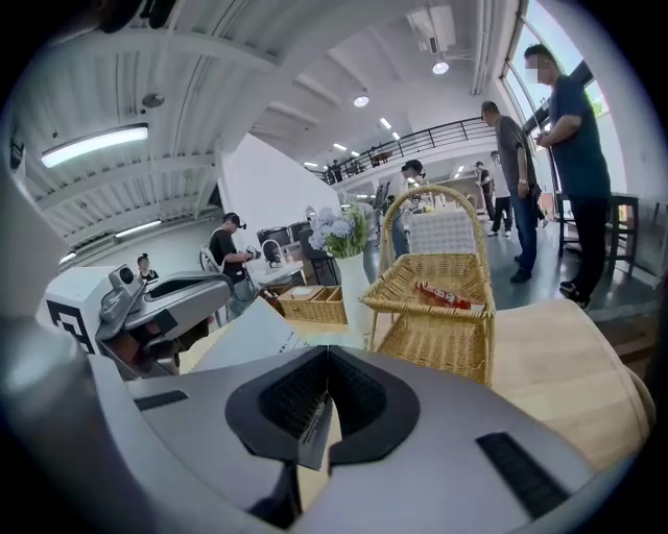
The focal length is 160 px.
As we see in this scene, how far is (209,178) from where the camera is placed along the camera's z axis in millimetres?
2220

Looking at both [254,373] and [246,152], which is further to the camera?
[246,152]

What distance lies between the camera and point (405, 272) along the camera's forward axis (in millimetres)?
285

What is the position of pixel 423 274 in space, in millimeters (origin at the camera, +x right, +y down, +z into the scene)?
(180, 12, 289)

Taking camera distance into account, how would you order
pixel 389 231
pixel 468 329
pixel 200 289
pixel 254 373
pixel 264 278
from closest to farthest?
1. pixel 254 373
2. pixel 200 289
3. pixel 389 231
4. pixel 468 329
5. pixel 264 278

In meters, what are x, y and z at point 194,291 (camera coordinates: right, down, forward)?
(-0.119, 0.020, 0.110)

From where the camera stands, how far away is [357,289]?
416mm

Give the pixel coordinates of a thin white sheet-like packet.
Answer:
(245, 338)

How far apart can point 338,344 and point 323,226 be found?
27.8cm

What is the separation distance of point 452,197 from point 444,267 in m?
0.150

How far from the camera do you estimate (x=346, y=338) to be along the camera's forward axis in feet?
1.152

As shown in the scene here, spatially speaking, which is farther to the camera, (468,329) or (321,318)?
(321,318)

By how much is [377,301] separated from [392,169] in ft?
18.820

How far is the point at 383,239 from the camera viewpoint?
0.805 feet

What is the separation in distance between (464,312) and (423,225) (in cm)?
169.3

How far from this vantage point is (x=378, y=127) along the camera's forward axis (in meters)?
4.017

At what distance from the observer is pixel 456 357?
253 mm

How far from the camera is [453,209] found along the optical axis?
1.414 m
